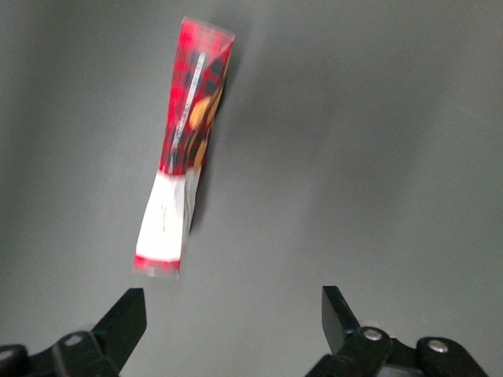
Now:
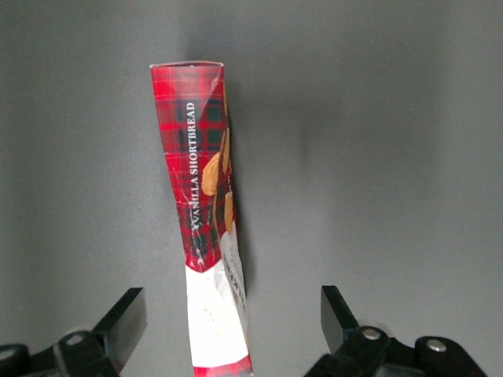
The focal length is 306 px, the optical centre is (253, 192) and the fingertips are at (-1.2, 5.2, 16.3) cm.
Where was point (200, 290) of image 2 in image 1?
[163, 192]
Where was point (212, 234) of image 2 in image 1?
[185, 155]
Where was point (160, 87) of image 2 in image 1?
[185, 37]
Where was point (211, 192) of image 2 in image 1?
[194, 127]
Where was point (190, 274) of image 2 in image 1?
[159, 178]
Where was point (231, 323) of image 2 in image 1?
[175, 228]
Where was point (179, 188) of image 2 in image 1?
[173, 112]
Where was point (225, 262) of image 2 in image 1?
[185, 188]
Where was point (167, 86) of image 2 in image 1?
[189, 38]
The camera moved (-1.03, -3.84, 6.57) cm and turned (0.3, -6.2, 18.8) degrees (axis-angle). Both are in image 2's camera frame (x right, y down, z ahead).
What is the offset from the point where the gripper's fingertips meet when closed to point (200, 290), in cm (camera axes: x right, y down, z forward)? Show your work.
In image 1: (163, 192)
Lens distortion: small
Without the rotation = (163, 192) rotated by (-0.3, 6.2, -18.8) degrees = (202, 217)
Disparity in y = 217 - 290 = -73 px
Pixels from centre = 217 - 192 = 25 px
Depth = (focal length * move down - pixels from centre * move ahead) / disparity = (306 * (-3.84) - 25 * 6.57) / (-73) = (-1175.04 - 164.25) / (-73) = -1339.29 / (-73) = 18.3 cm
Right of the camera = (x - centre x) * depth / focal length = (200 - 253) * 18.3 / 306 = -3.2 cm
Down from the camera = (y - centre y) * depth / focal length = (290 - 192) * 18.3 / 306 = 5.9 cm
From the fingertips = (right, down, depth) - fingertips = (-3.2, 5.9, 18.3) - (-1.2, 5.2, 16.3) = (-2.0, 0.7, 2.0) cm
Would closing now pinch that exact spot? no
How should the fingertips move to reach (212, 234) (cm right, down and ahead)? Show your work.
In image 1: (185, 155)
Lens distortion: small
Without the rotation = (185, 155) rotated by (-0.3, 6.2, -18.8) degrees = (211, 175)
Disparity in y = 175 - 234 = -59 px
Pixels from centre = 175 - 192 = -17 px
Depth = (focal length * move down - pixels from centre * move ahead) / disparity = (306 * (-3.84) - (-17) * 6.57) / (-59) = (-1175.04 - (-111.69)) / (-59) = -1063.35 / (-59) = 18.0 cm
Right of the camera = (x - centre x) * depth / focal length = (212 - 253) * 18.0 / 306 = -2.4 cm
Down from the camera = (y - centre y) * depth / focal length = (234 - 192) * 18.0 / 306 = 2.5 cm
From the fingertips = (right, down, depth) - fingertips = (-2.4, 2.5, 18.0) - (-1.2, 5.2, 16.3) = (-1.2, -2.7, 1.7) cm
Would closing now pinch that exact spot? no
